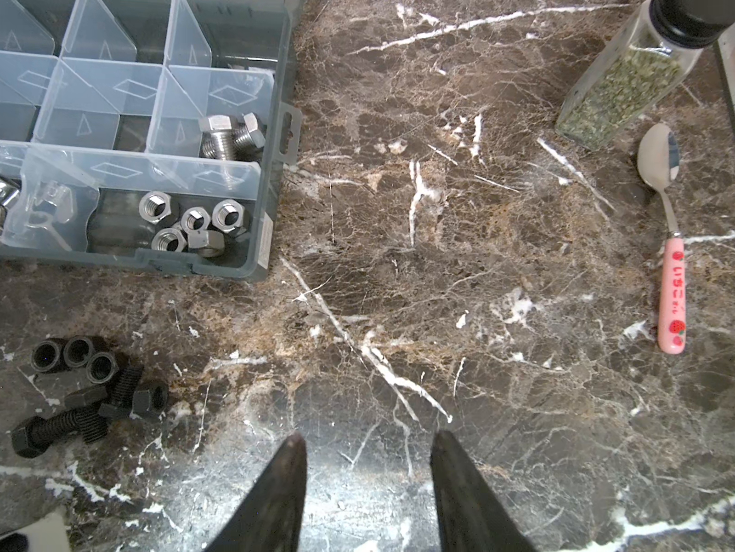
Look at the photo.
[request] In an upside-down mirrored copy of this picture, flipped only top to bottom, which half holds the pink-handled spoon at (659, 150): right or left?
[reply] right
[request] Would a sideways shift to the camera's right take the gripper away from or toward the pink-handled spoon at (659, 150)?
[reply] toward
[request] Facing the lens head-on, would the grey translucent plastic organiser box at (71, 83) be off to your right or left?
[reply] right
